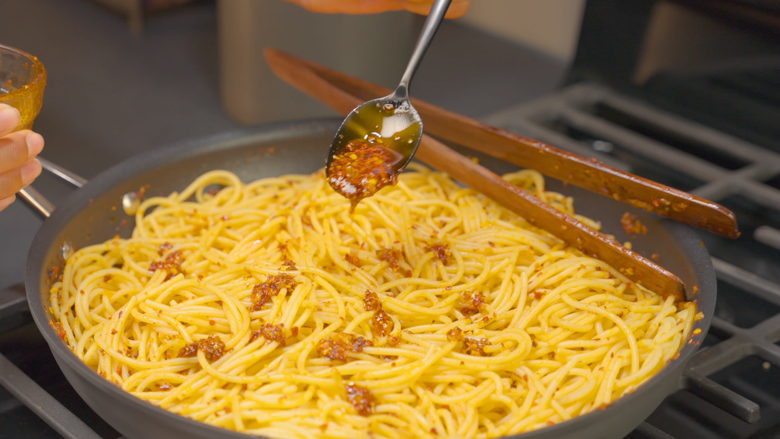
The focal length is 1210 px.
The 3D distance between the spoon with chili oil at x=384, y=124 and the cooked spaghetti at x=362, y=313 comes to 10 cm.
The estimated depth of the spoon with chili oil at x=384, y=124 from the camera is 58 cm.
